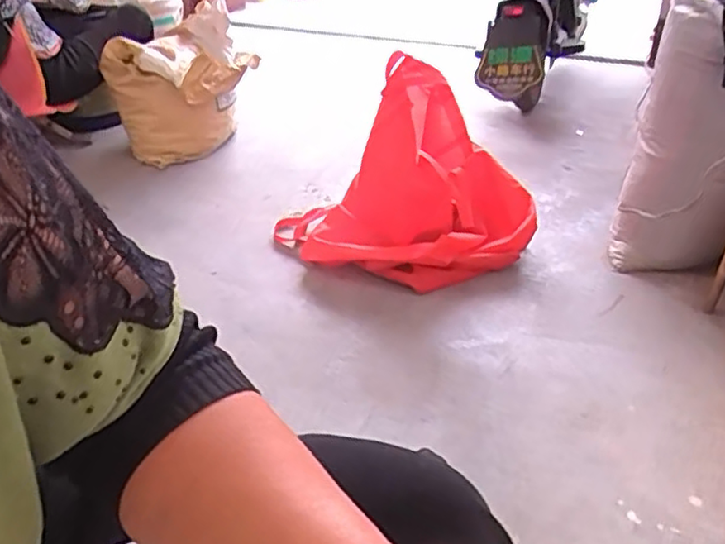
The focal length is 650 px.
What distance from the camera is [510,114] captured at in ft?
7.47

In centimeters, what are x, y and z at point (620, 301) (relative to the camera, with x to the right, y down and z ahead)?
(53.1, 6.0, 132.5)

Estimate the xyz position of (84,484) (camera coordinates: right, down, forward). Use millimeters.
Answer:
(-140, 107, 333)

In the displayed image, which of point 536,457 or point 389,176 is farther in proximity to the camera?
point 389,176

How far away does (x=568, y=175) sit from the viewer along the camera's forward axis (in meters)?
1.89

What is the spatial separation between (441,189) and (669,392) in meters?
0.54

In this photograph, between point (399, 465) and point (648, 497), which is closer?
point (399, 465)

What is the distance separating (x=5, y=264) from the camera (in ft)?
0.71

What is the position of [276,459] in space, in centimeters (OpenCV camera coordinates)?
(-3.7, 8.0, 27.8)

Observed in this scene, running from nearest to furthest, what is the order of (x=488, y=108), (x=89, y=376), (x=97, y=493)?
(x=89, y=376)
(x=97, y=493)
(x=488, y=108)

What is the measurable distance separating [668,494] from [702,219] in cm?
65.9

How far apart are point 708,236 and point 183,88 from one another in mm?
1422

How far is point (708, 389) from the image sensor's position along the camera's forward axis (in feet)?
3.69

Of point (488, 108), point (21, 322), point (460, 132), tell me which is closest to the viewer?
point (21, 322)

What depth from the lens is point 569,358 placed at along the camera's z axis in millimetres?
1161

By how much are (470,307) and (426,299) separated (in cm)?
9.4

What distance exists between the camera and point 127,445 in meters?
0.32

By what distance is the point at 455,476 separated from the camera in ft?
1.34

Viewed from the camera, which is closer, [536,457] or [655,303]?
[536,457]

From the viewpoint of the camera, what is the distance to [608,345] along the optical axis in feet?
3.92

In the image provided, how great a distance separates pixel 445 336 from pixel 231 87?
1.15 meters

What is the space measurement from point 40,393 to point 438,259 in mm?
1107

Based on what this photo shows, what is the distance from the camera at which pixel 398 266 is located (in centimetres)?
133.8
